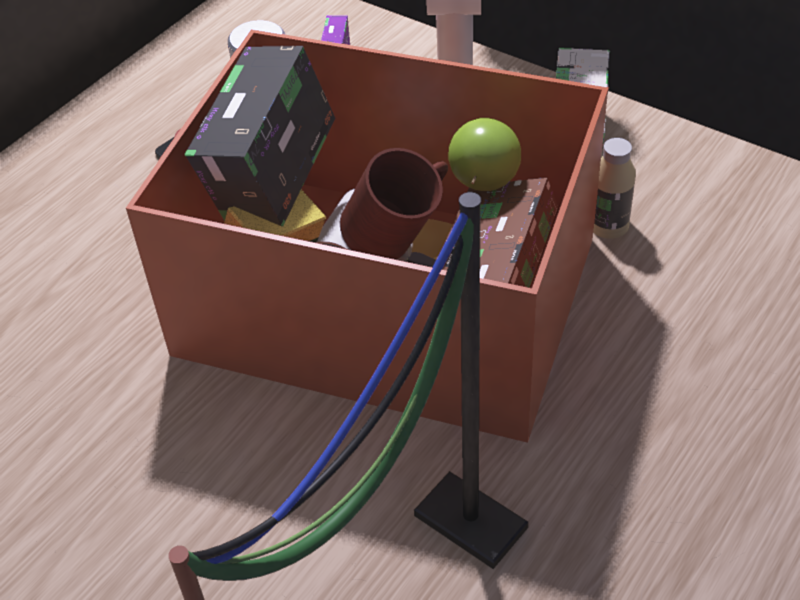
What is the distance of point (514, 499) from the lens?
1144 mm

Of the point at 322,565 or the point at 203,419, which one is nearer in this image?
the point at 322,565

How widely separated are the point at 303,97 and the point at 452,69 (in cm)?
16.8

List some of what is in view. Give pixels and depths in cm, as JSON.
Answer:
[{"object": "mug", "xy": [400, 193], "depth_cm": 124.2}]

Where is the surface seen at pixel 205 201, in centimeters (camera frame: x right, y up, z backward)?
(-21.0, 10.6, -128.0)

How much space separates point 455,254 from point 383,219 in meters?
0.324

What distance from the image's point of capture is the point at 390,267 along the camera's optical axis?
1063mm

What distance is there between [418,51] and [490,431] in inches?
25.77

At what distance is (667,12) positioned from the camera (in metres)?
1.682

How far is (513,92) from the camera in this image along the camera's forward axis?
1252 millimetres

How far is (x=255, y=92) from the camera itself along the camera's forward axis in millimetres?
1166

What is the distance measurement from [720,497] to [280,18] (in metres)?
0.955

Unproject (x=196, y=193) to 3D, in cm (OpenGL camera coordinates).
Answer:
(-21.5, 11.3, -125.5)

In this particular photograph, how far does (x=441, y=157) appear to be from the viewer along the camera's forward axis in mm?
1353

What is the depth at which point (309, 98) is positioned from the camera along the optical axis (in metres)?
1.211

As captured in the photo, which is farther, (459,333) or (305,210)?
(305,210)

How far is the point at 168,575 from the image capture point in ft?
3.628

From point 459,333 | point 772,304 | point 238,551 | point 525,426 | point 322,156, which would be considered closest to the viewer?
point 238,551
